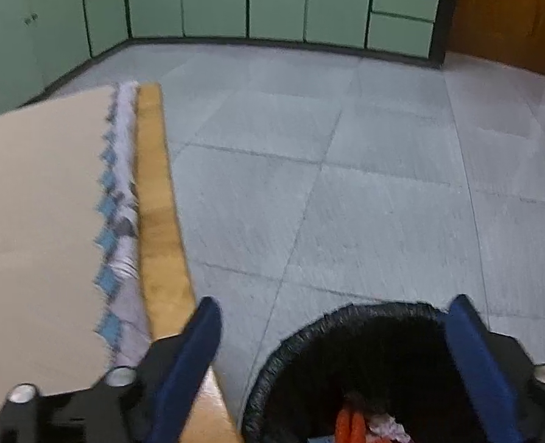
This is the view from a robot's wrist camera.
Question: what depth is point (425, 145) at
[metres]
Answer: 1.261

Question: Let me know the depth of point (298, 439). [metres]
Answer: 0.465

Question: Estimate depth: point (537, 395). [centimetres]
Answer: 6.0

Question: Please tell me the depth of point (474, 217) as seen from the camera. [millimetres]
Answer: 979

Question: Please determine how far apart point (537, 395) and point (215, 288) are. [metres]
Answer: 0.815

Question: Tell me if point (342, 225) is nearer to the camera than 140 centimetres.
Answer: Yes.

